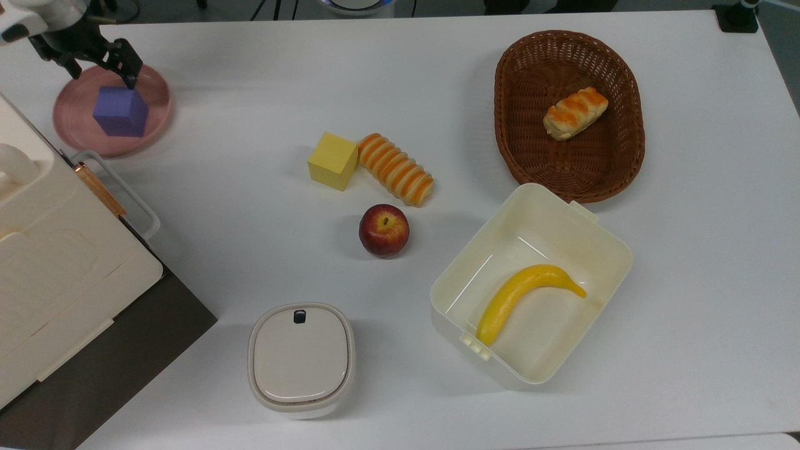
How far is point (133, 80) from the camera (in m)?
0.89
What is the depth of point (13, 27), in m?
0.70
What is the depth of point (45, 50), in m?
0.84
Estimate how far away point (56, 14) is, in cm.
71.4
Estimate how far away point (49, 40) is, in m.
0.77
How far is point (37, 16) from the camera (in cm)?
70.7
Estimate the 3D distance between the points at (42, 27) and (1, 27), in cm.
4.4
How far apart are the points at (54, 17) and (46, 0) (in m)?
0.03
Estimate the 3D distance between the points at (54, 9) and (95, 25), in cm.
8.6
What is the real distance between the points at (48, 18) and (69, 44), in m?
0.06
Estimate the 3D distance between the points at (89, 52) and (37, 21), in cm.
10.9
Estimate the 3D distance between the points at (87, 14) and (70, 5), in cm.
4.8
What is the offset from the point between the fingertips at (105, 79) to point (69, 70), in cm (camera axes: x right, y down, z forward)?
-4.3, -0.6, -2.8
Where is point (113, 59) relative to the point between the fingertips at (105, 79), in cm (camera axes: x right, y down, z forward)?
4.4, -1.4, -6.1
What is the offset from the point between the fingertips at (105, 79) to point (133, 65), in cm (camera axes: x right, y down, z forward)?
6.9, -0.7, -5.0
